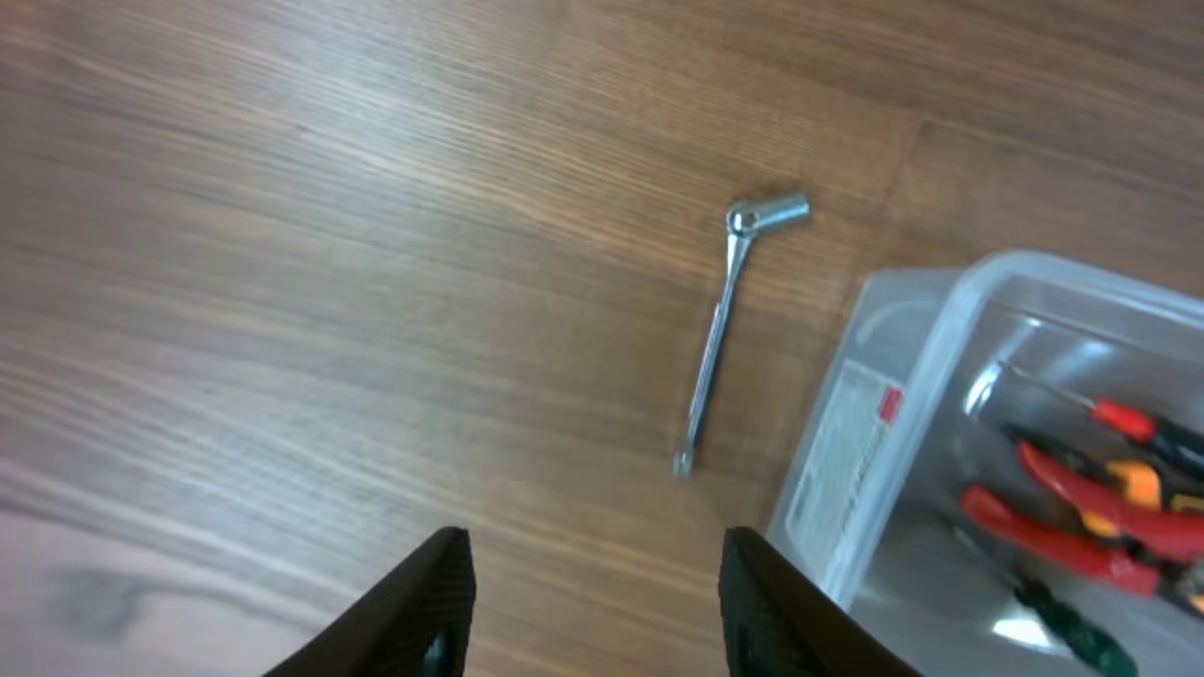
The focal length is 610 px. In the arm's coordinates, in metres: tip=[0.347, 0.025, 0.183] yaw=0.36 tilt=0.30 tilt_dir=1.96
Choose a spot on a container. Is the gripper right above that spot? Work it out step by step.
Container: at (1035, 311)
Spot straight below the gripper: (604, 346)
Gap right in the image ≈ 0.202 m
Gap up in the image ≈ 0.019 m
Image right, in the arm's axes = (cos(yaw), sin(yaw)) = (cos(0.36), sin(0.36)) = (0.936, 0.352)
Image up, in the arm's axes = (-sin(yaw), cos(yaw)) = (-0.352, 0.936)
Move = gap right * image right + gap up * image up = 0.202 * (0.936, 0.352) + 0.019 * (-0.352, 0.936) = (0.182, 0.089) m
Goal = tip + move = (0.347, 0.025) + (0.182, 0.089) = (0.529, 0.114) m
Length of the move = sqrt(0.182^2 + 0.089^2) = 0.203 m
Lined up (within 0.02 m)? 0.203 >= 0.02, so no
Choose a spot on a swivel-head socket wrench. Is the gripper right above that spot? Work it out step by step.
Swivel-head socket wrench: at (755, 217)
Spot straight below the gripper: (604, 346)
Gap right in the image ≈ 0.065 m
Gap up in the image ≈ 0.060 m
Image right, in the arm's axes = (cos(yaw), sin(yaw)) = (cos(0.36), sin(0.36)) = (0.936, 0.352)
Image up, in the arm's axes = (-sin(yaw), cos(yaw)) = (-0.352, 0.936)
Move = gap right * image right + gap up * image up = 0.065 * (0.936, 0.352) + 0.060 * (-0.352, 0.936) = (0.040, 0.079) m
Goal = tip + move = (0.347, 0.025) + (0.040, 0.079) = (0.387, 0.104) m
Length of the move = sqrt(0.040^2 + 0.079^2) = 0.089 m
Lined up (within 0.02 m)? 0.089 >= 0.02, so no
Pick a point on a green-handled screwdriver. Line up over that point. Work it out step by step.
Green-handled screwdriver: at (1093, 645)
Spot straight below the gripper: (604, 346)
Gap right in the image ≈ 0.241 m
Gap up in the image ≈ -0.143 m
Image right, in the arm's axes = (cos(yaw), sin(yaw)) = (cos(0.36), sin(0.36)) = (0.936, 0.352)
Image up, in the arm's axes = (-sin(yaw), cos(yaw)) = (-0.352, 0.936)
Move = gap right * image right + gap up * image up = 0.241 * (0.936, 0.352) + (-0.143) * (-0.352, 0.936) = (0.276, -0.049) m
Goal = tip + move = (0.347, 0.025) + (0.276, -0.049) = (0.623, -0.024) m
Length of the move = sqrt(0.276^2 + (-0.049)^2) = 0.280 m
Lined up to begin with (within 0.02 m)? 0.280 >= 0.02, so no
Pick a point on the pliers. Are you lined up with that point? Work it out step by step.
Pliers: at (1148, 555)
Spot straight below the gripper: (604, 346)
Gap right in the image ≈ 0.257 m
Gap up in the image ≈ -0.094 m
Image right, in the arm's axes = (cos(yaw), sin(yaw)) = (cos(0.36), sin(0.36)) = (0.936, 0.352)
Image up, in the arm's axes = (-sin(yaw), cos(yaw)) = (-0.352, 0.936)
Move = gap right * image right + gap up * image up = 0.257 * (0.936, 0.352) + (-0.094) * (-0.352, 0.936) = (0.274, 0.002) m
Goal = tip + move = (0.347, 0.025) + (0.274, 0.002) = (0.621, 0.027) m
Length of the move = sqrt(0.274^2 + 0.002^2) = 0.274 m
Lined up (within 0.02 m)? 0.274 >= 0.02, so no
